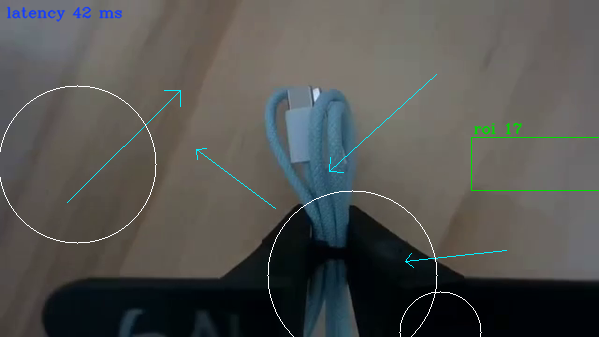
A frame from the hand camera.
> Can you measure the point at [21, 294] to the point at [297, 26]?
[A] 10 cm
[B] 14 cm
[B] 14 cm
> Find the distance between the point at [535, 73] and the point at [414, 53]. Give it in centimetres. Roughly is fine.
5 cm.
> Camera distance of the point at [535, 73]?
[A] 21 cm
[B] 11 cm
[B] 11 cm
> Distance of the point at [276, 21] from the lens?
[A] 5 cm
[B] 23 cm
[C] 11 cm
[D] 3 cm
[C] 11 cm
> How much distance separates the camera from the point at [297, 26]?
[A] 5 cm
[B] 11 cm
[B] 11 cm
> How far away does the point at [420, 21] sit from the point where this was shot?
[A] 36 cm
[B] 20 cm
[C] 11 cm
[C] 11 cm
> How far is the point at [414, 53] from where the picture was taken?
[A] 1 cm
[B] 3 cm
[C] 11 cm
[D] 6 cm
[C] 11 cm
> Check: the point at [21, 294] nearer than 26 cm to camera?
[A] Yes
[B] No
[A] Yes
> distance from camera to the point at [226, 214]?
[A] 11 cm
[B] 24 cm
[A] 11 cm
